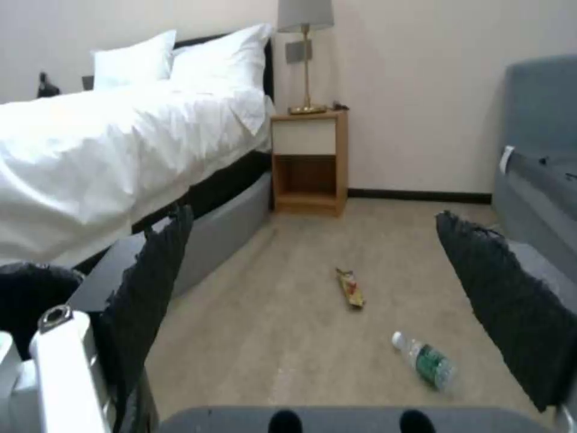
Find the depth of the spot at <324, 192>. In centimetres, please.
184.0cm or so.
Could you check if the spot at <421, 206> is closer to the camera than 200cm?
Yes
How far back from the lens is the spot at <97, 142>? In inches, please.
Roughly 28.9in.
